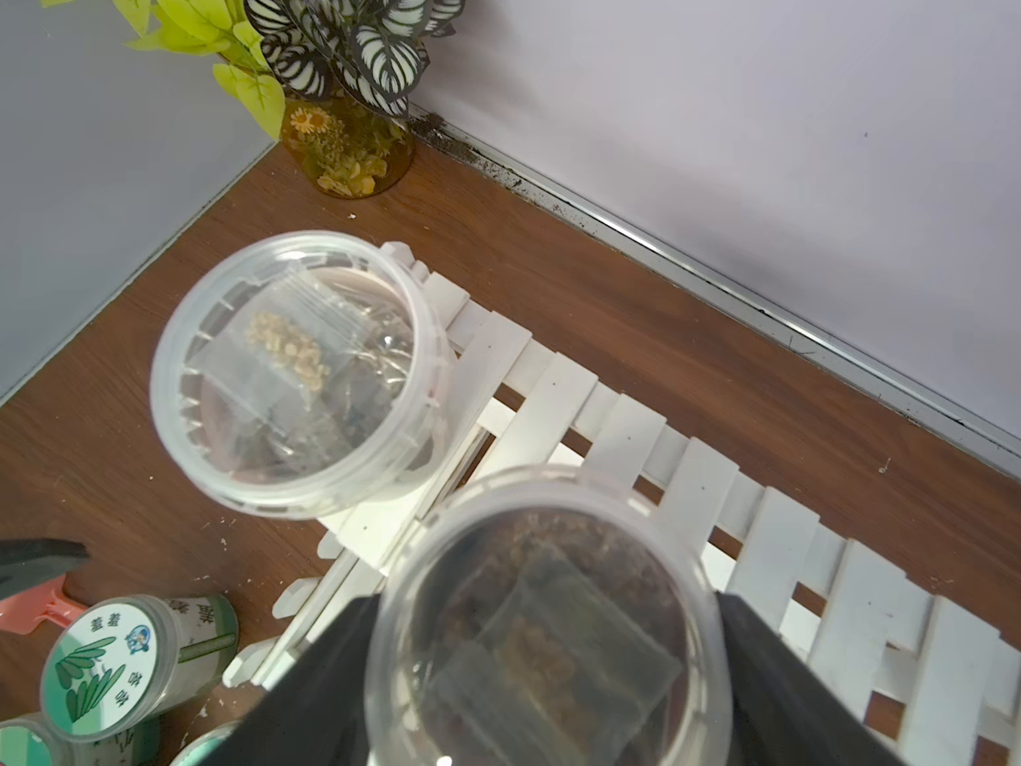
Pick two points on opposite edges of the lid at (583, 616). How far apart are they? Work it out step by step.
True size ~ 6.6 cm
Edges: (379, 616), (717, 616)
Size in pixels = 717 - 379 = 338 px
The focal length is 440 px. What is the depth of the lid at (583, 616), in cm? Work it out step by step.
Depth = focal length * true size / size in pixels = 440 * 6.6 / 338 = 8.6 cm
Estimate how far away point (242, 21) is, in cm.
34.7
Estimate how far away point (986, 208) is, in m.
0.311
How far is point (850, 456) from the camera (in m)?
0.450
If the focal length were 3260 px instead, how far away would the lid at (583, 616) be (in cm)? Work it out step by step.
Depth = focal length * true size / size in pixels = 3260 * 6.6 / 338 = 63.7 cm
